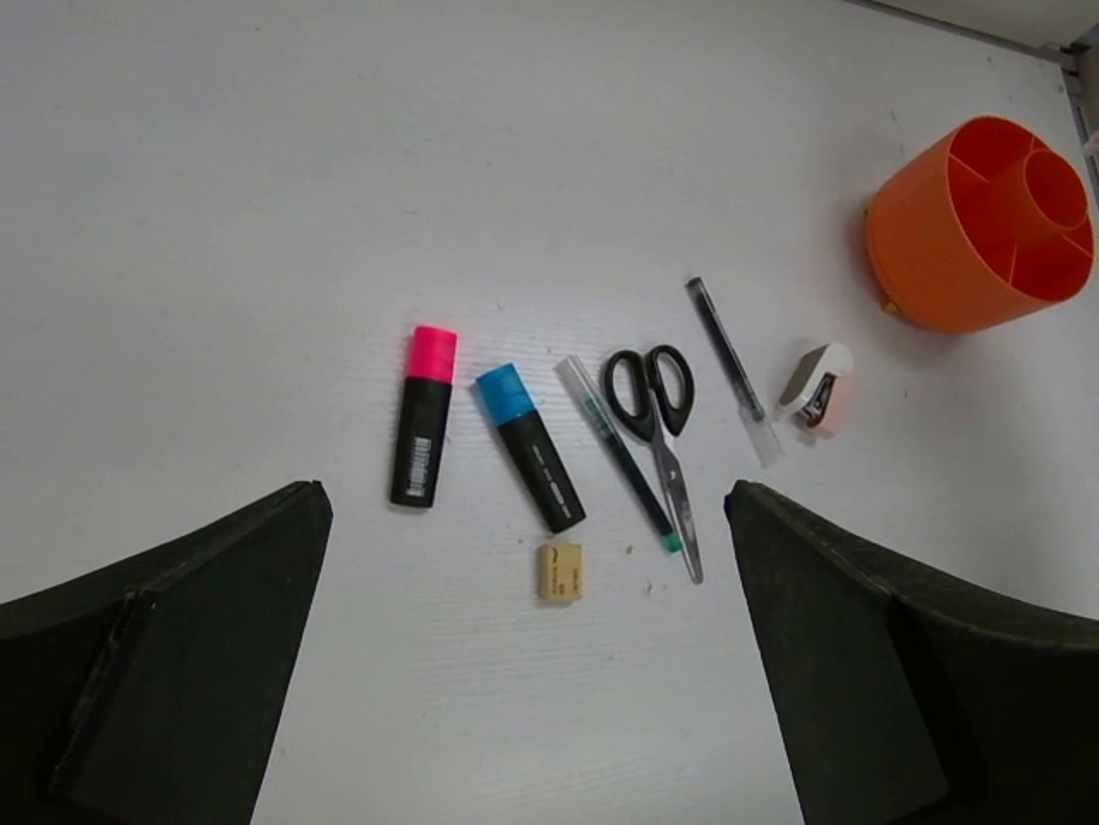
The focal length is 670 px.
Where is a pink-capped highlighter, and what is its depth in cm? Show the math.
Location: (430, 373)
Opposite edges: (410, 506), (436, 329)
Apparent span = √((436 - 410)² + (506 - 329)²) = 179 px
Actual span ≈ 10.3 cm
Distance = focal length · actual span / apparent span = 670 · 10.3 / 179 = 38.6 cm
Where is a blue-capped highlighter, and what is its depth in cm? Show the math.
Location: (509, 404)
Opposite edges: (492, 371), (569, 525)
Apparent span = √((569 - 492)² + (525 - 371)²) = 172 px
Actual span ≈ 10.1 cm
Distance = focal length · actual span / apparent span = 670 · 10.1 / 172 = 39.3 cm
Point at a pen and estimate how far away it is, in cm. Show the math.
Location: (577, 382)
Opposite edges: (565, 360), (676, 550)
Apparent span = √((676 - 565)² + (550 - 360)²) = 220 px
Actual span ≈ 13.9 cm
Distance = focal length · actual span / apparent span = 670 · 13.9 / 220 = 42.3 cm
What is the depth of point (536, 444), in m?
0.40
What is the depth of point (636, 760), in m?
0.39
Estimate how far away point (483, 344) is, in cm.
41.6
